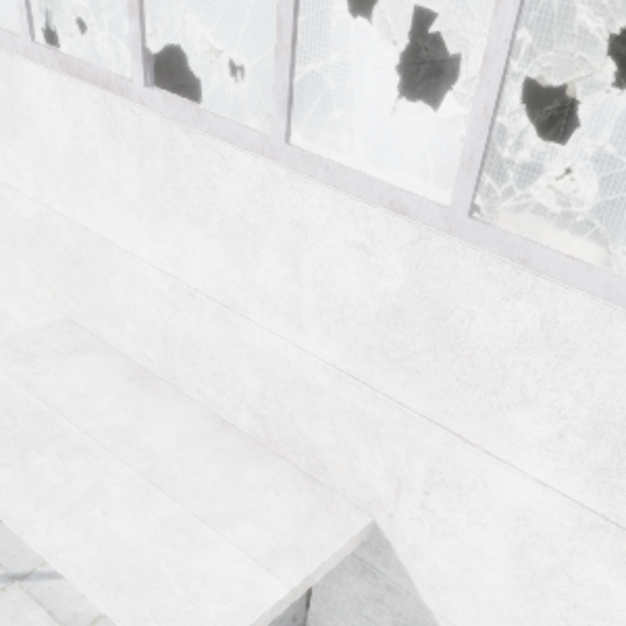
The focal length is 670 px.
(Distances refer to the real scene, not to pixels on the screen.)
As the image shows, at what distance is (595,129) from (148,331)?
53.9 ft

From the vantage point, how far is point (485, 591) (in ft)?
11.7

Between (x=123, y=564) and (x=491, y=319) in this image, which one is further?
(x=123, y=564)

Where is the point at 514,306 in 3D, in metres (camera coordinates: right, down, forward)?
(0.90, -0.01, 2.96)

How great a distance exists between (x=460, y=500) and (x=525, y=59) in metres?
14.1

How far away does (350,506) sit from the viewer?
4081 mm

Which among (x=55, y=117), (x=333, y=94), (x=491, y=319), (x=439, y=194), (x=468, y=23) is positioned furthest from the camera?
(x=439, y=194)

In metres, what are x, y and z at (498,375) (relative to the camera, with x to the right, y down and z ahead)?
(0.89, 0.31, 3.11)

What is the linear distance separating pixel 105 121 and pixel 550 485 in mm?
3422

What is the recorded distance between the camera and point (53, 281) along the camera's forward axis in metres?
5.70

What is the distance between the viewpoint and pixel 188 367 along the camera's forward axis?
4.83 metres

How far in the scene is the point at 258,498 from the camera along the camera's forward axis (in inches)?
161

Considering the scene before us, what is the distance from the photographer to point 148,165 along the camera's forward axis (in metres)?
4.39

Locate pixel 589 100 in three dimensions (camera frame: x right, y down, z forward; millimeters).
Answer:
(7204, -5259, 18124)

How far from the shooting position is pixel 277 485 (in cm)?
419

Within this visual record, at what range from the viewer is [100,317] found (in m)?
5.39

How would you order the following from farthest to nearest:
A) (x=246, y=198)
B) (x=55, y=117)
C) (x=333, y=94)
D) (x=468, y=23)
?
(x=468, y=23) → (x=333, y=94) → (x=55, y=117) → (x=246, y=198)

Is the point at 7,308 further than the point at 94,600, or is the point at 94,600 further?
the point at 7,308

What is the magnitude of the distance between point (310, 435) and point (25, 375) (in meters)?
2.22

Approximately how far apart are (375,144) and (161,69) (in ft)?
15.6

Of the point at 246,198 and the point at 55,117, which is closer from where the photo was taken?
the point at 246,198

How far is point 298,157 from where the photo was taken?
3646mm

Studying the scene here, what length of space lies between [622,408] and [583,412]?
179 millimetres
